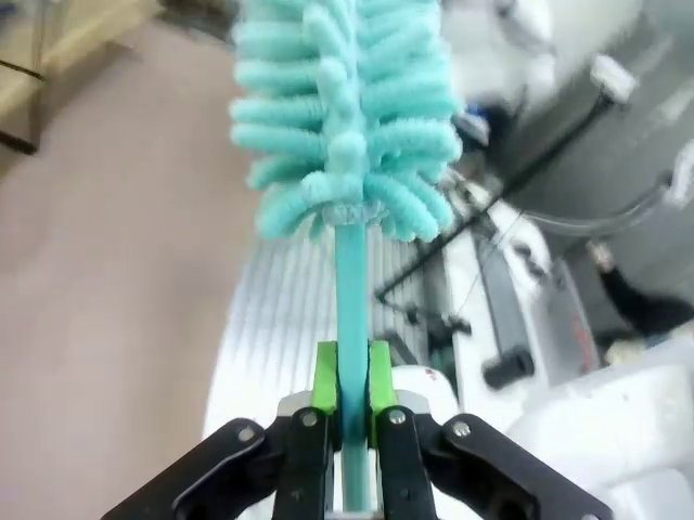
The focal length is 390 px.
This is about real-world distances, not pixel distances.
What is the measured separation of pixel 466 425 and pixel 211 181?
0.675 metres

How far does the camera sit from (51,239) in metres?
0.453

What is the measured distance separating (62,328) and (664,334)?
6.202 ft

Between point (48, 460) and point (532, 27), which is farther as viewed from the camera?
point (532, 27)

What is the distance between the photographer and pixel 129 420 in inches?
15.92

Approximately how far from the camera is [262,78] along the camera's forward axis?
10.7cm

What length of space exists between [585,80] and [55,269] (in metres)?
3.944

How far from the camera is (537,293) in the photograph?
1130mm

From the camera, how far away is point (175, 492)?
2.90 inches

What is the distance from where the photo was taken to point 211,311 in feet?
1.801

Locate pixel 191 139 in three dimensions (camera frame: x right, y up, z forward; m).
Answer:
(-0.306, 0.249, 0.704)

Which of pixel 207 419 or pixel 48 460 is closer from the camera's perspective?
pixel 48 460

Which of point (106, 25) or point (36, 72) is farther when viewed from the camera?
point (106, 25)

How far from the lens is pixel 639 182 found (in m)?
2.218

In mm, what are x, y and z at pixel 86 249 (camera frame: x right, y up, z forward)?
(-376, 23, 481)

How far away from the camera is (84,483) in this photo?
13.02 inches

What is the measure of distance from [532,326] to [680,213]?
6.017 feet

